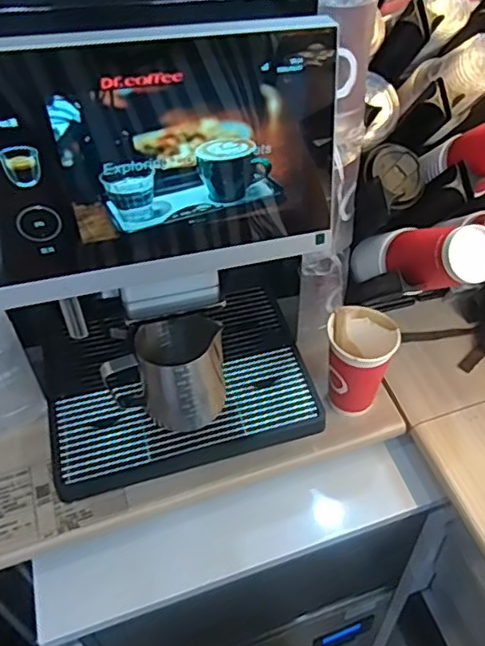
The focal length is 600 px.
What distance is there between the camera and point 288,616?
114.4 cm

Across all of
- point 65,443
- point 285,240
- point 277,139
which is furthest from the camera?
point 65,443

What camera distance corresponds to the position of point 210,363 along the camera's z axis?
2.189 ft

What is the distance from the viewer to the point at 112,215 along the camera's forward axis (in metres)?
0.44

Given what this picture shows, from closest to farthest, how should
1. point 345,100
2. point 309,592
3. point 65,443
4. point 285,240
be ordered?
1. point 285,240
2. point 345,100
3. point 65,443
4. point 309,592

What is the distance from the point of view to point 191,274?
0.54 metres

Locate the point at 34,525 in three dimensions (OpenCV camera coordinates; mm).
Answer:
(-226, 224, 707)

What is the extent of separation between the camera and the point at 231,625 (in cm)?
111.0

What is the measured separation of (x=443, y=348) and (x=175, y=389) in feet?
1.37

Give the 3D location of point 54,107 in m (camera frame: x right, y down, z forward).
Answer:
(-0.114, -0.133, 0.388)

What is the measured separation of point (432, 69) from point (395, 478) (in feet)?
1.80

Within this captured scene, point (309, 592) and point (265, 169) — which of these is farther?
point (309, 592)

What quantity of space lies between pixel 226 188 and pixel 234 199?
12 millimetres

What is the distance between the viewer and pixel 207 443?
2.286ft

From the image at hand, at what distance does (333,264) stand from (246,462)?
272 millimetres

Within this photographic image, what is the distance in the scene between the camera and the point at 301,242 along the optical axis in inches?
19.76

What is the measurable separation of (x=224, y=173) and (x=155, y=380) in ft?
0.91

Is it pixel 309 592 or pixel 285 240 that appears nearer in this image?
pixel 285 240

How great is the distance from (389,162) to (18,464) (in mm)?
587

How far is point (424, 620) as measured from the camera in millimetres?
1282

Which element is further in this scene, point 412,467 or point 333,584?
point 333,584

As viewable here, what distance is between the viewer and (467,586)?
108.0cm

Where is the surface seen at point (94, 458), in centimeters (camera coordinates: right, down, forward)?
(-15.5, 14.5, 67.5)
